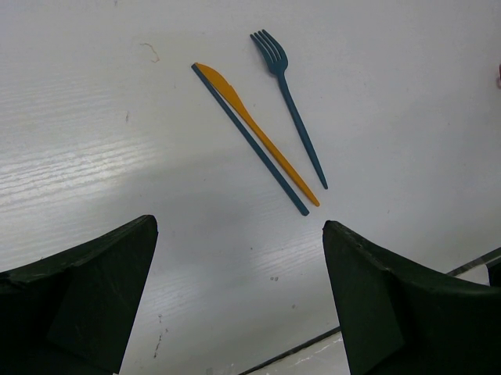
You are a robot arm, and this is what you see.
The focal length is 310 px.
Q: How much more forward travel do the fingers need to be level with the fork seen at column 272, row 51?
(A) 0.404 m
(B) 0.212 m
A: B
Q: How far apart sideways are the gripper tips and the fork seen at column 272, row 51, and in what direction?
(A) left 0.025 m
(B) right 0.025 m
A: B
